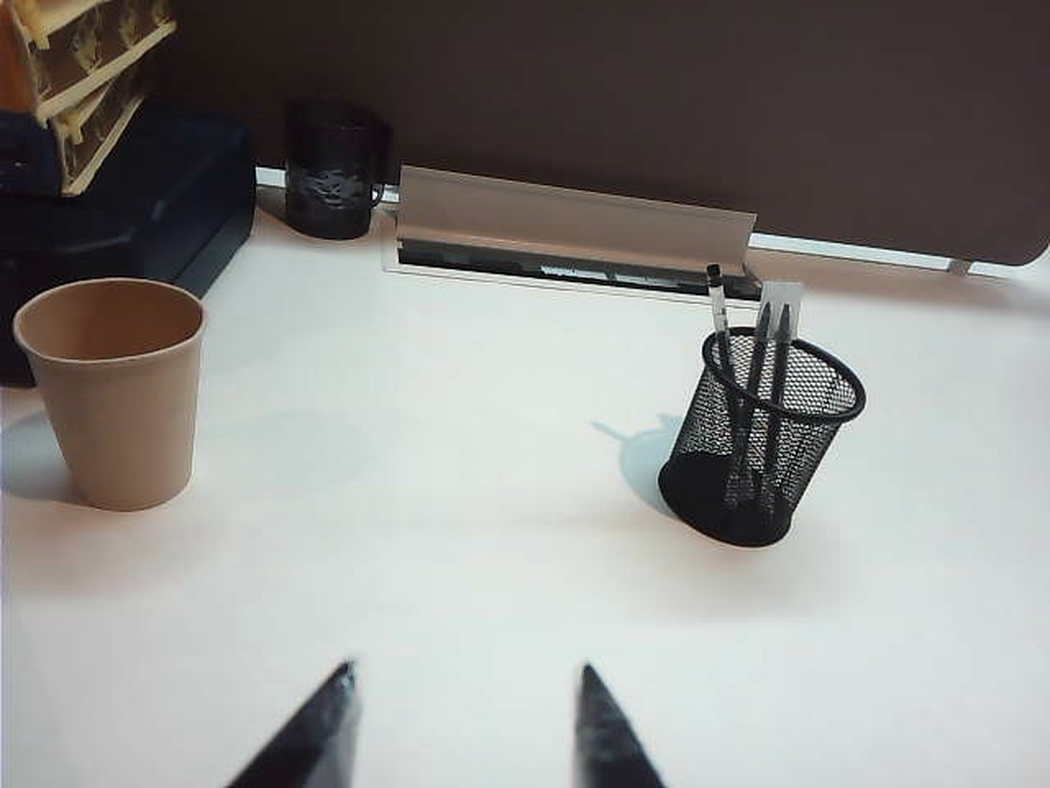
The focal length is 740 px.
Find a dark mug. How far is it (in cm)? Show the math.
Position in the image: (337, 143)
Edges: (337, 102), (337, 238)
Span in pixels = 238 - 102 = 136 px
Actual span ~ 11.6 cm
Distance from the camera = focal length * actual span / span in pixels = 740 * 11.6 / 136 = 63.1 cm
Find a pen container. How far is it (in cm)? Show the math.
Position in the image: (748, 450)
Edges: (727, 542), (795, 340)
Span in pixels = sqrt((795 - 727)**2 + (542 - 340)**2) = 213 px
Actual span ~ 12.6 cm
Distance from the camera = focal length * actual span / span in pixels = 740 * 12.6 / 213 = 43.8 cm
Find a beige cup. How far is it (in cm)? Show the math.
Position in the image: (110, 345)
Edges: (93, 503), (112, 279)
Span in pixels = sqrt((112 - 93)**2 + (503 - 279)**2) = 225 px
Actual span ~ 10.7 cm
Distance from the camera = focal length * actual span / span in pixels = 740 * 10.7 / 225 = 35.2 cm
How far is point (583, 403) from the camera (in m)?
0.522
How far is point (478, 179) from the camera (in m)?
0.705
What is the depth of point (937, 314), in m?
0.798
